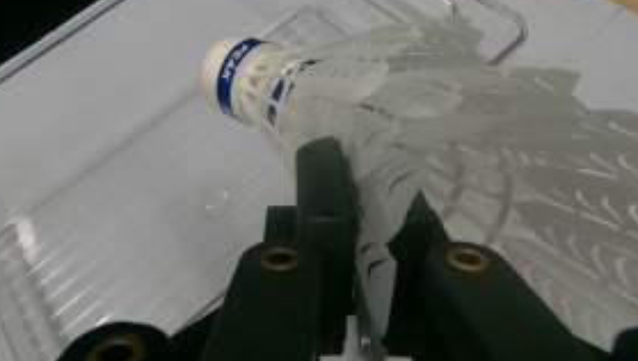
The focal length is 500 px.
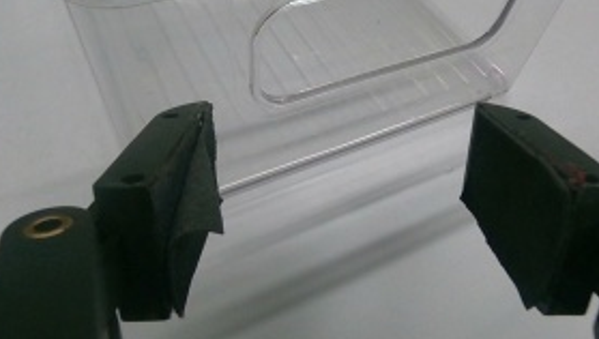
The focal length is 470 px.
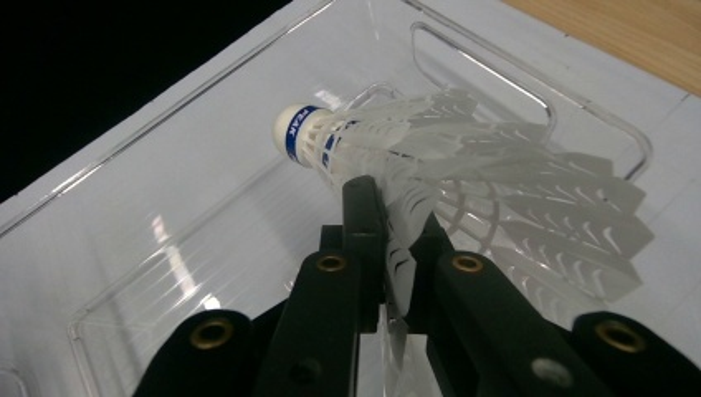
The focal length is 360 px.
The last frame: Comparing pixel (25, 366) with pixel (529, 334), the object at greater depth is pixel (25, 366).
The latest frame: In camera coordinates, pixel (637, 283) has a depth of 0.166 metres.
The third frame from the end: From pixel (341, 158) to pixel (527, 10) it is 0.240 metres.
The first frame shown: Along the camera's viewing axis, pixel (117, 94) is 0.311 metres out.
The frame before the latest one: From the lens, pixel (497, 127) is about 0.094 metres away.
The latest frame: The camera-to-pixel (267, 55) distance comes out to 0.290 metres.
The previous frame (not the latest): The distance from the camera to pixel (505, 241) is 0.092 metres.
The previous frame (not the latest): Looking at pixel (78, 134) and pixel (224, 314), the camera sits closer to pixel (224, 314).
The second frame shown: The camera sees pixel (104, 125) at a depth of 0.167 metres.
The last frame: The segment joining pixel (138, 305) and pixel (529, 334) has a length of 0.227 metres.
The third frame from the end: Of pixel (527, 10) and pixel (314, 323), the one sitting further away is pixel (527, 10).
